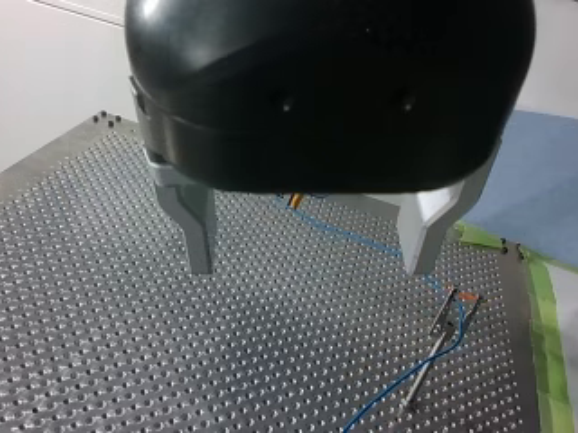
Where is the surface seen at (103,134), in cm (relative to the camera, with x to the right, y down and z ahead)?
(-33.1, -14.7, 97.8)

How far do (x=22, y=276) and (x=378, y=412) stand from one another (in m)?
0.438

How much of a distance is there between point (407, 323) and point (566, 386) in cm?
20.9

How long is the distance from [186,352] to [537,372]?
44.9 cm

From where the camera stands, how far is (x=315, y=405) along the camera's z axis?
22.98 inches

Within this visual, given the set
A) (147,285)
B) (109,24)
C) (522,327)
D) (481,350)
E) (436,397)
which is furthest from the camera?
(109,24)

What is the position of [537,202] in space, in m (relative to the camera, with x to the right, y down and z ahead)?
(0.478, -0.026, 1.082)

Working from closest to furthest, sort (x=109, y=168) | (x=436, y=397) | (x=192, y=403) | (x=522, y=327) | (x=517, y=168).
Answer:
(x=192, y=403), (x=436, y=397), (x=522, y=327), (x=109, y=168), (x=517, y=168)

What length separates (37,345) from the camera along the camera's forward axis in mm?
562

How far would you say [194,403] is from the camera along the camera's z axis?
1.798 feet

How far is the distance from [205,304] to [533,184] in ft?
2.468

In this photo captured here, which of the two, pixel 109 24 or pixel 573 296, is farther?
pixel 109 24

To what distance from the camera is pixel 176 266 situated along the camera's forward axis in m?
0.722

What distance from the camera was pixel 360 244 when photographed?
2.867 feet

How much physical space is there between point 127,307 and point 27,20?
117.4cm

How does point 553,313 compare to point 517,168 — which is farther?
point 517,168

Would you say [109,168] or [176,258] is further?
[109,168]

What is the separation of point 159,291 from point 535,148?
0.882m

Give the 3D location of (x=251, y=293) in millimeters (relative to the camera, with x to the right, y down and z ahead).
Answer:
(-48, 100, 711)

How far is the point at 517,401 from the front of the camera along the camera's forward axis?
66.1 centimetres

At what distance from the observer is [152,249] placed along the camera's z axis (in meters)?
0.739

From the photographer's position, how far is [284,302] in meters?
0.712

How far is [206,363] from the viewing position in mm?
596
